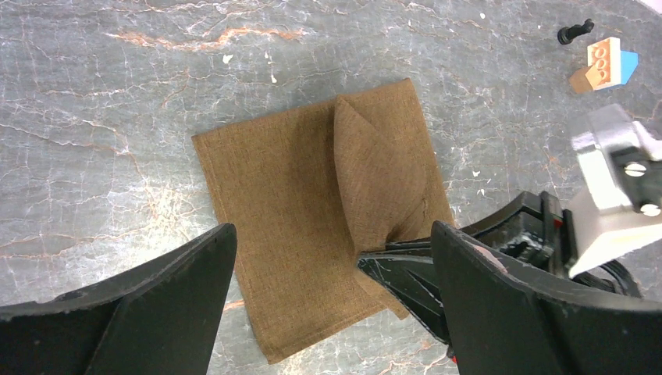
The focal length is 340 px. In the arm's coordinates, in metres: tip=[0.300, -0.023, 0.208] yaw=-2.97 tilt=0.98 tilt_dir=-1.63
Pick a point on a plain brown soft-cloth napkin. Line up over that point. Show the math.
Plain brown soft-cloth napkin: pixel (322, 175)
Where the gripper would land: (270, 219)
Offset right in the image ≈ 0.055 m
Offset up in the image ≈ 0.045 m
Image right, in the arm's axes = (cos(yaw), sin(yaw)) = (cos(-2.97), sin(-2.97)) = (-0.985, -0.171)
Image up, in the arm's axes = (-sin(yaw), cos(yaw)) = (0.171, -0.985)
Move = offset right · image right + offset up · image up = 0.055 · (-0.985, -0.171) + 0.045 · (0.171, -0.985) = (-0.046, -0.054) m
New position = tip + move = (0.300, -0.023) + (-0.046, -0.054) = (0.254, -0.077) m
Length of the move = √((-0.046)² + (-0.054)²) = 0.071 m
Lined up already (within 0.02 m)? 0.071 ≥ 0.02, so no
